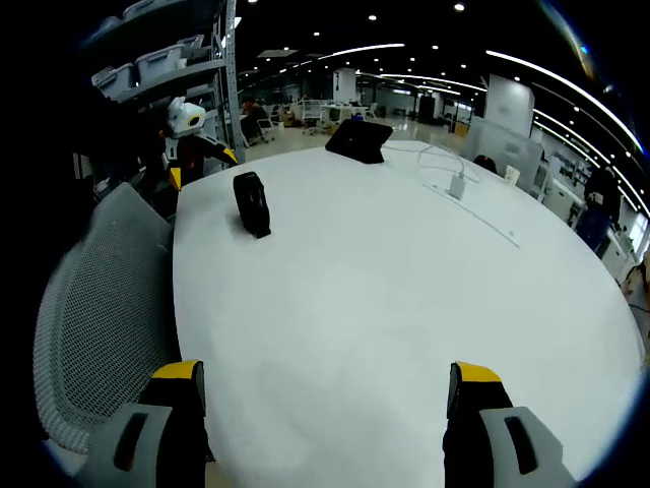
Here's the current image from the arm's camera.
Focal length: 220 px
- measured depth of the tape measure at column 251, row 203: 31.9 cm
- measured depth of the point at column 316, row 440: 12.9 cm
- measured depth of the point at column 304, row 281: 25.5 cm
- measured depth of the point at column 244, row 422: 13.7 cm
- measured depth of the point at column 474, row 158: 85.6 cm
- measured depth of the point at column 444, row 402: 14.3 cm
